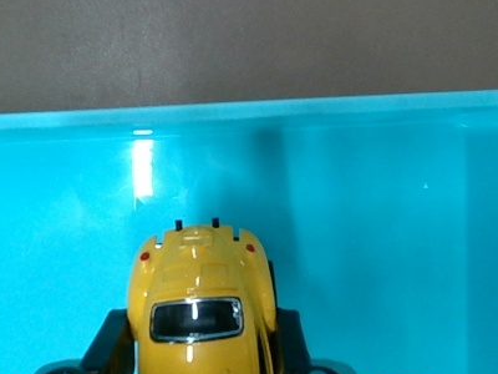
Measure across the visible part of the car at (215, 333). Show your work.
True size ≈ 4.1 cm
Endpoints: (135, 341), (274, 328)
Size in pixels = √((274 − 135)² + (341 − 328)²) = 140 px
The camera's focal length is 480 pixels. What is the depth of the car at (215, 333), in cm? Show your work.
Depth = focal length × true size ÷ size in pixels = 480 × 4.1 ÷ 140 = 14.1 cm
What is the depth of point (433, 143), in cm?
21.8
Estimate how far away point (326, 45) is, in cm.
21.8
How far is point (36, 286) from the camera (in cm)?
22.4
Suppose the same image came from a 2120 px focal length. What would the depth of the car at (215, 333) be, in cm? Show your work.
Depth = focal length × true size ÷ size in pixels = 2120 × 4.1 ÷ 140 = 62.1 cm
